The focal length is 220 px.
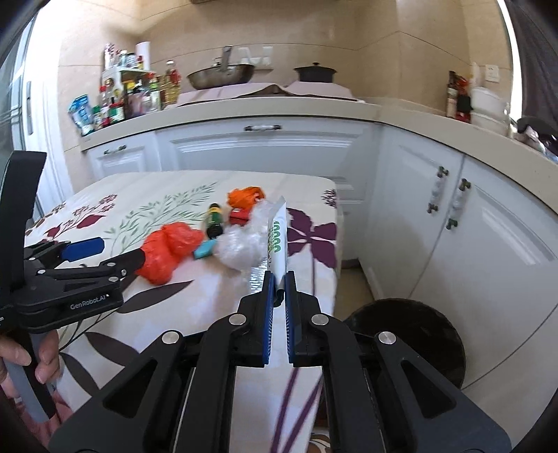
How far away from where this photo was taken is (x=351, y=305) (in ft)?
2.71

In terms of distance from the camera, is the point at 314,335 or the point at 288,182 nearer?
the point at 314,335

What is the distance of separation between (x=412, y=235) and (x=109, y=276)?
0.66 meters

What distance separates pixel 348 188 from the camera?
31.12 inches

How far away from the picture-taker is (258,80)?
39.69 inches

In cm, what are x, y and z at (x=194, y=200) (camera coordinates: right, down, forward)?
(-15.5, -4.4, 36.8)

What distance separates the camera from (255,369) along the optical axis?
129 mm

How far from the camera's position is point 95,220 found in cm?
31.3

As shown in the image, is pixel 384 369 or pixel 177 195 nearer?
pixel 384 369

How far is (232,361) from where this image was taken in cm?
6.1

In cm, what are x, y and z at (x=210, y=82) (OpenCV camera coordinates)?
(-28.8, -59.3, 72.3)

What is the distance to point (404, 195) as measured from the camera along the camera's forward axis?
574 mm

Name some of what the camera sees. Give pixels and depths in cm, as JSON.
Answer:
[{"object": "black round bin", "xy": [415, 335], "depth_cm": 36.2}, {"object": "red bag", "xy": [173, 248], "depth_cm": 20.1}]

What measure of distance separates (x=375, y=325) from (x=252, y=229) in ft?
1.15

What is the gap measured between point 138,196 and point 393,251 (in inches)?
29.78

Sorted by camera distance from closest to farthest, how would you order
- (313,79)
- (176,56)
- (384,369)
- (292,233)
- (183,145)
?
(384,369), (292,233), (183,145), (313,79), (176,56)

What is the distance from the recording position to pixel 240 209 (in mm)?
284

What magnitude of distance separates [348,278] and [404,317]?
1.946ft
